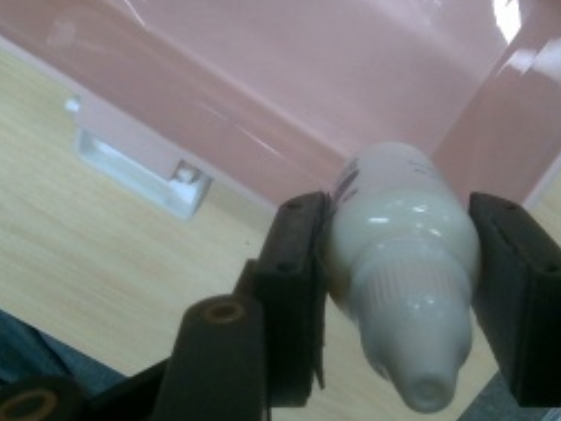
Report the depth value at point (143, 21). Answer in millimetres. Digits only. 260
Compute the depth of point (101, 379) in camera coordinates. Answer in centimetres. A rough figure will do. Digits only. 40
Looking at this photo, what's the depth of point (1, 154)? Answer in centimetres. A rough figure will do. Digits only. 30
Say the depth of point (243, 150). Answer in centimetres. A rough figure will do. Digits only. 19
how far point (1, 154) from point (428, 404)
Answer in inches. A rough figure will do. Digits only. 12
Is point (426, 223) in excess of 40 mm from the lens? Yep
